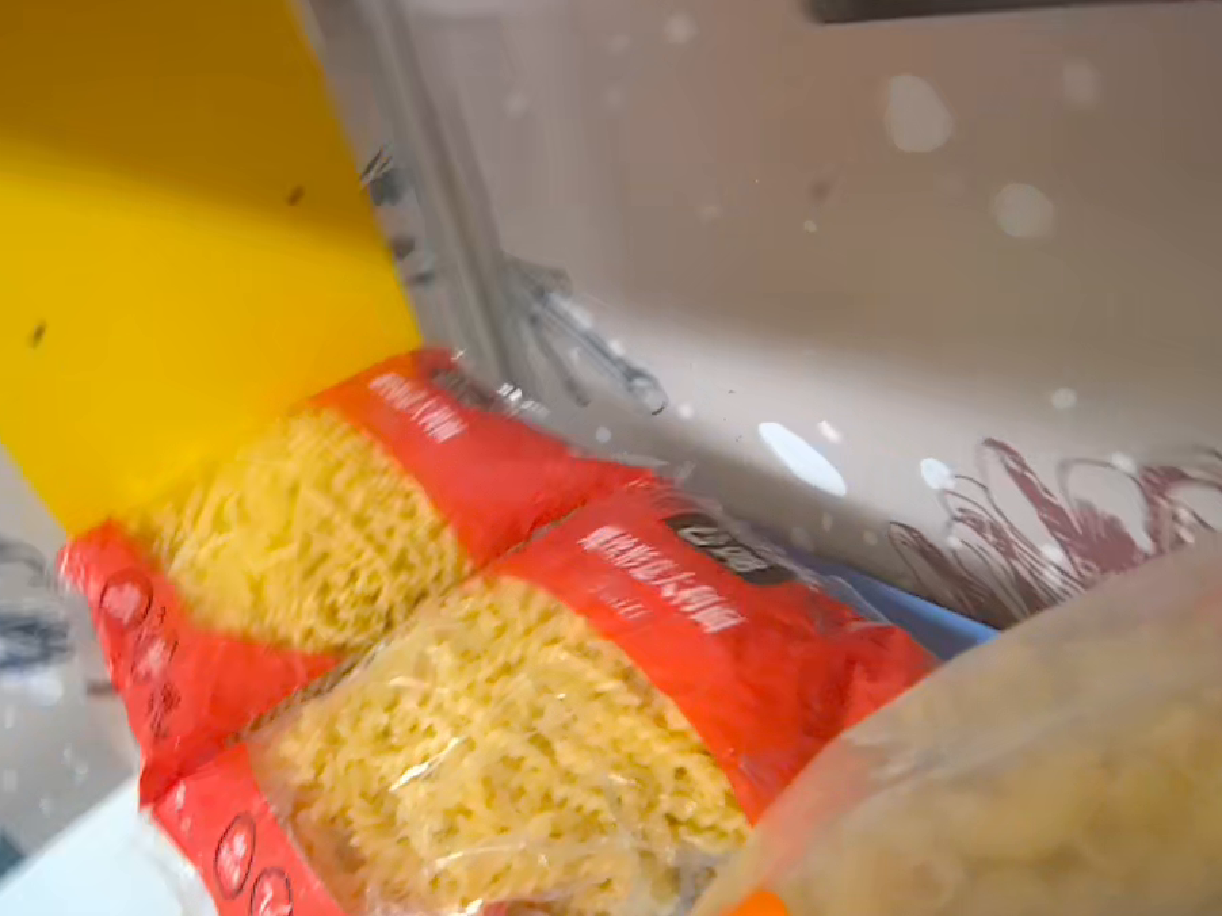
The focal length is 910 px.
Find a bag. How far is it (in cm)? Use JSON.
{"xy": [392, 487], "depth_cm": 38.3}
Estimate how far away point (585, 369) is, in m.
0.676
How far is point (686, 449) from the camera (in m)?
0.639
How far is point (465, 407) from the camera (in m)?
0.428
